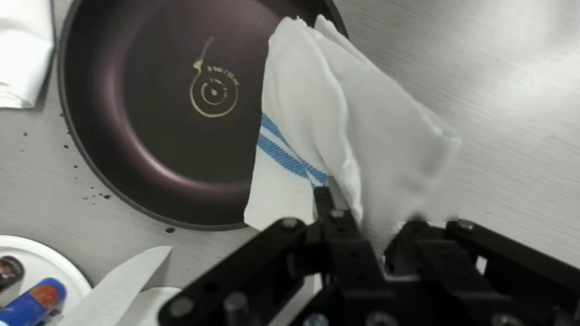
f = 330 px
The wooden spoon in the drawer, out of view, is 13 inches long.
Would you say the black pan at x=159, y=113 lies more than 90cm from where the camera is? Answer yes or no.
Answer:
no
Between the black pan at x=159, y=113 and point x=112, y=88, how far is it? A rough figure will do.
Answer:
roughly 6cm
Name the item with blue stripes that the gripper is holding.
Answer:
A white cloth towel
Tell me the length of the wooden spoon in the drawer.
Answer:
The wooden spoon is 13 inches long.
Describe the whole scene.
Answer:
A black gripper holds a white cloth with blue stripes over the edge of a dark frying pan on a grey work surface. More white material lies at the upper left, and dark specks are scattered on the surface near the pan. At the lower left, a round white container or plate holds a blue and orange object and a dark one.
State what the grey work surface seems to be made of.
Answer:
It seems to be made of brushed metal, such as stainless steel.
What depth would a depth sensor at the camera report for point x=177, y=179? A rough figure will do.
Answer:
roughly 42cm
